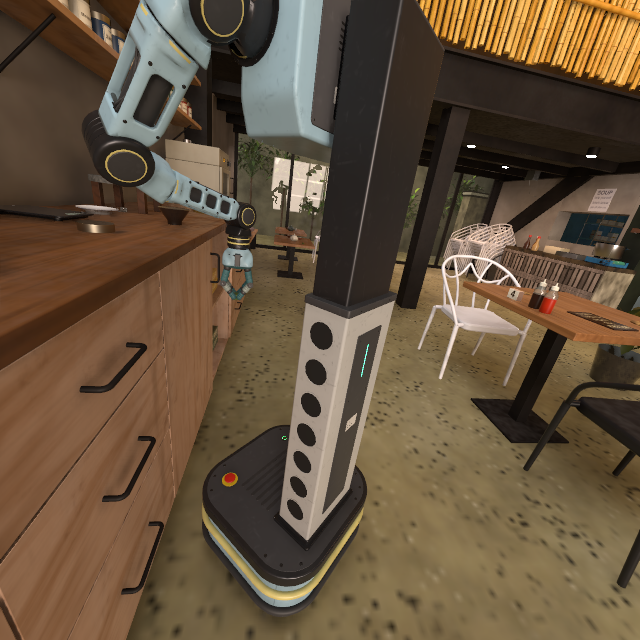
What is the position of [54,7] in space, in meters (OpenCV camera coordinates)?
(-0.772, -0.908, 0.850)

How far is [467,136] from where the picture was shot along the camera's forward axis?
3.67 m

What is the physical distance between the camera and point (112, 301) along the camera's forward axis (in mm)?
493

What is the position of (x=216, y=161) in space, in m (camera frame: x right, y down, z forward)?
(-0.756, -1.158, 2.137)

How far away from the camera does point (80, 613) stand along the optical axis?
473mm

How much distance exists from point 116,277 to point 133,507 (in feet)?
1.68

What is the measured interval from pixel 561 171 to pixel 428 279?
2597 millimetres

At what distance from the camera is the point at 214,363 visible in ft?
5.72

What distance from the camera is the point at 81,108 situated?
131.0 centimetres

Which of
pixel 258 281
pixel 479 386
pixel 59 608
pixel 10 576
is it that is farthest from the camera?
pixel 258 281

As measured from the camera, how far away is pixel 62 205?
4.032 ft

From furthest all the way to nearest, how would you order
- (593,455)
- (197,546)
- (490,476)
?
(593,455) > (490,476) > (197,546)

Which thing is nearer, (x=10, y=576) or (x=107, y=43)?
(x=10, y=576)

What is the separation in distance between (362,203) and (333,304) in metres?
0.18

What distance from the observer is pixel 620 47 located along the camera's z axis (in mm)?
2811

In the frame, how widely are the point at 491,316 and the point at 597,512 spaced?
4.191 feet

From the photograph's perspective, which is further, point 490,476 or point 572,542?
point 490,476

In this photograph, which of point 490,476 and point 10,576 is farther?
point 490,476

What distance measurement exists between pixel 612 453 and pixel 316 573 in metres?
1.90

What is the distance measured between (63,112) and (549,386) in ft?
10.96

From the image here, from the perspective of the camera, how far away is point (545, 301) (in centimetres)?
133.0

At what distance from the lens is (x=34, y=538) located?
0.36 meters

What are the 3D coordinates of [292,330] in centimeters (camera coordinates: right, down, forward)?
(-24.4, 9.3, 259.5)
